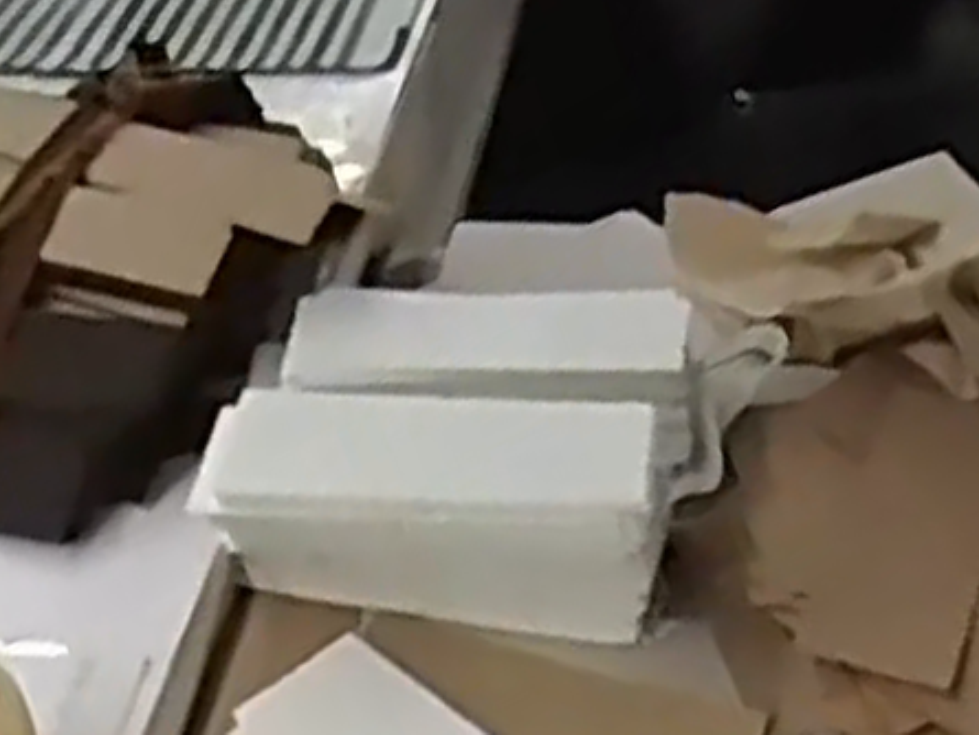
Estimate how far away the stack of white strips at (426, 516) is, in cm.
62.3
